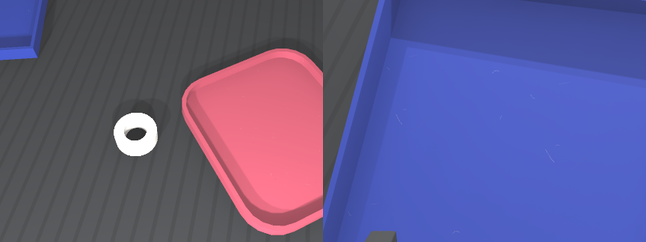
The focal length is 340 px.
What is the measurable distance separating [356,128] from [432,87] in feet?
0.220

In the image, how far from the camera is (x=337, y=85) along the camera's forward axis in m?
0.293

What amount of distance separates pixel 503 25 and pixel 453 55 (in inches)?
1.75

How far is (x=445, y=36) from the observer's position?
26.8 centimetres

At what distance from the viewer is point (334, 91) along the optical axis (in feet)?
0.961

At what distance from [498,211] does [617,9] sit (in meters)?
0.161

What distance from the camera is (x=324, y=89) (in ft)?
0.970

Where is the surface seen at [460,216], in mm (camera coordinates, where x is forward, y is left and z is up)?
(247, 17, -69)

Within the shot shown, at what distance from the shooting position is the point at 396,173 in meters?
0.265

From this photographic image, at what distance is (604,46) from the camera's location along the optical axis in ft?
0.771

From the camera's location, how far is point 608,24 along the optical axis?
9.29 inches

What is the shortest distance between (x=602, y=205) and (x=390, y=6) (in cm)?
21.6

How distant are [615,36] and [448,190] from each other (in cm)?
16.0

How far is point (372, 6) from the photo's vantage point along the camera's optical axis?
29.3 cm

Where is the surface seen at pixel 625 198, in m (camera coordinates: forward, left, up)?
(0.220, -0.091, -0.050)

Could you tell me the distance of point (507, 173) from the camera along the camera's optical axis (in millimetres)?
242

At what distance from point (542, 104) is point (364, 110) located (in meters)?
0.138

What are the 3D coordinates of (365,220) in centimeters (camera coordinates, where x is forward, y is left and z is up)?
(26.7, 9.3, -7.7)
